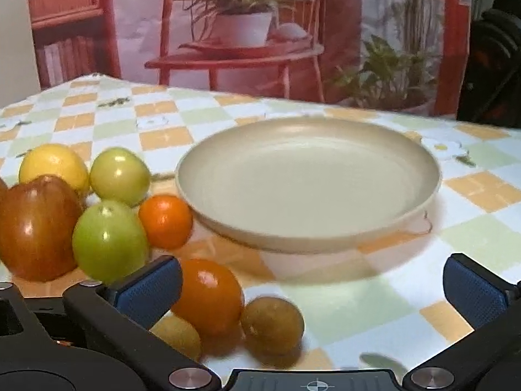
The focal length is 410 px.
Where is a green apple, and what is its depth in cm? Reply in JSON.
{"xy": [109, 242], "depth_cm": 19.7}
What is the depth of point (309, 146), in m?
0.380
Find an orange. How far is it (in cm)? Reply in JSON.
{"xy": [167, 219], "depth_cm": 23.5}
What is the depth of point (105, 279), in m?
0.199
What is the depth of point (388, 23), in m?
1.103
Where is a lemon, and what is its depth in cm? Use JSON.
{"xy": [57, 160], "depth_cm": 25.4}
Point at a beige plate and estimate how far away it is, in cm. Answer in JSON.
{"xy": [296, 185], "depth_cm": 31.9}
